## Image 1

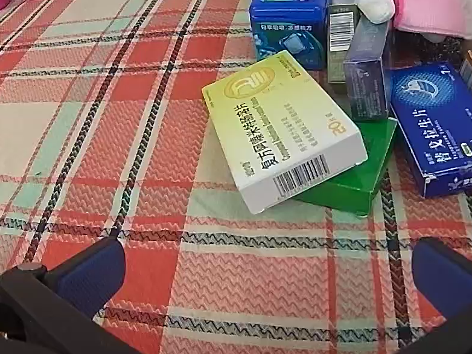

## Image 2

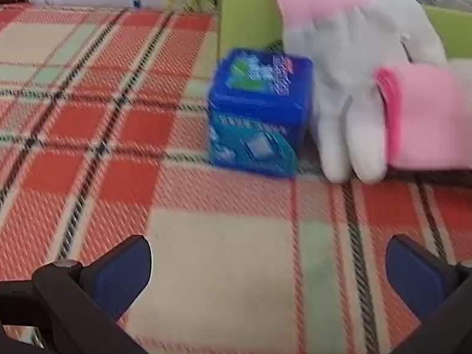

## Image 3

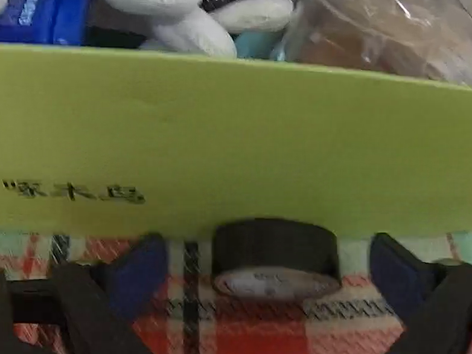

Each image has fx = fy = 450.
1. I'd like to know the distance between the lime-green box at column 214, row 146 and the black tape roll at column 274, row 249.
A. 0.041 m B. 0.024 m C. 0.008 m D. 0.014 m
A
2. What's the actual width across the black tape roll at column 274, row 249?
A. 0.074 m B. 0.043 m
B
